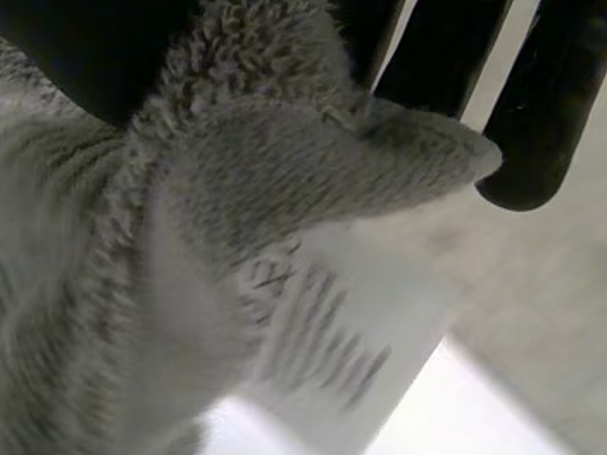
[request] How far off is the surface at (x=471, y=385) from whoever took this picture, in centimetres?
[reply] 62.0
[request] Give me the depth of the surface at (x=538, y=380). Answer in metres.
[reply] 0.629
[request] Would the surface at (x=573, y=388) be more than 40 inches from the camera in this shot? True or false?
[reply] false
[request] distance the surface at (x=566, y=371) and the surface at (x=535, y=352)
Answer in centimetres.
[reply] 3.0
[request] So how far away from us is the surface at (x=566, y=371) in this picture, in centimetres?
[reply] 61.6
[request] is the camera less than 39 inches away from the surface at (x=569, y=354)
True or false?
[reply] true
